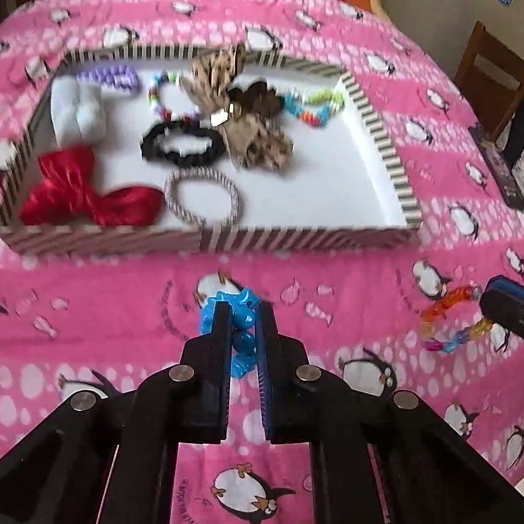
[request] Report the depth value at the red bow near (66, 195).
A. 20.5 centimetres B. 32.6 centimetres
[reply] A. 20.5 centimetres
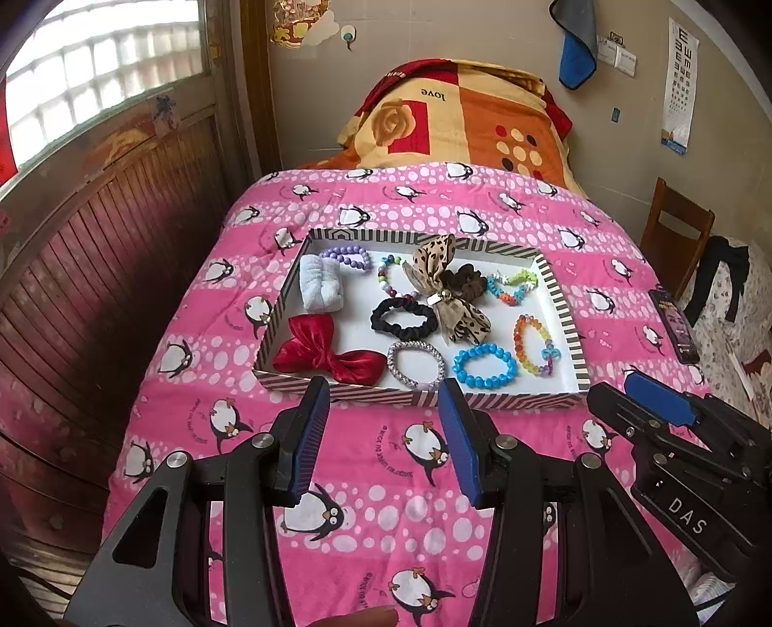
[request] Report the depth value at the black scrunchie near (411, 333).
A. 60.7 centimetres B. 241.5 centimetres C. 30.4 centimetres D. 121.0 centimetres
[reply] C. 30.4 centimetres
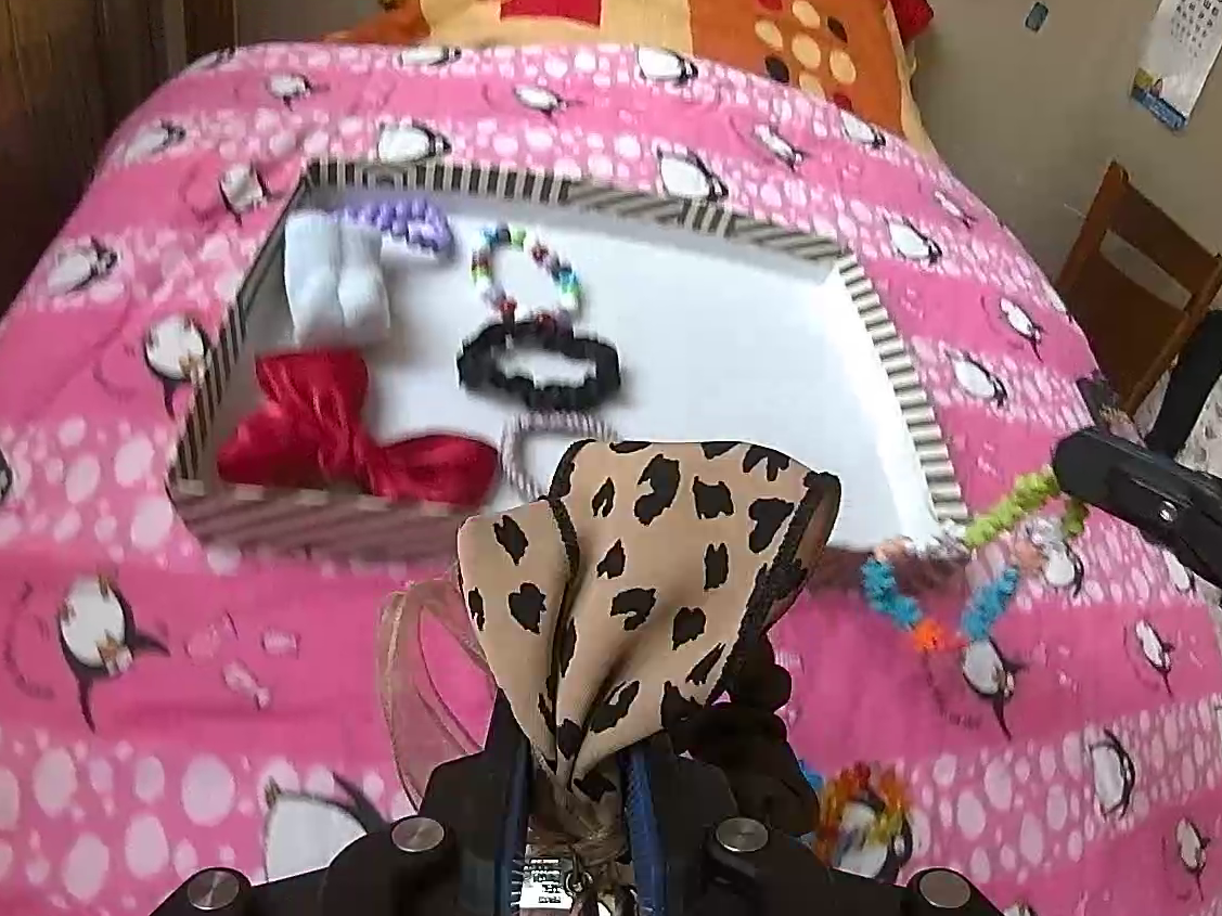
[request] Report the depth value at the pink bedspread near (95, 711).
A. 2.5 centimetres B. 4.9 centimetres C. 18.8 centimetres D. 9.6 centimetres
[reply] C. 18.8 centimetres
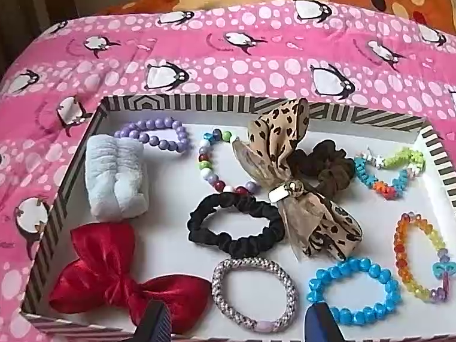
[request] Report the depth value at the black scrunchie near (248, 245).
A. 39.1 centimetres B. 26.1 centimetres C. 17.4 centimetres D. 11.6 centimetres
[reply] B. 26.1 centimetres
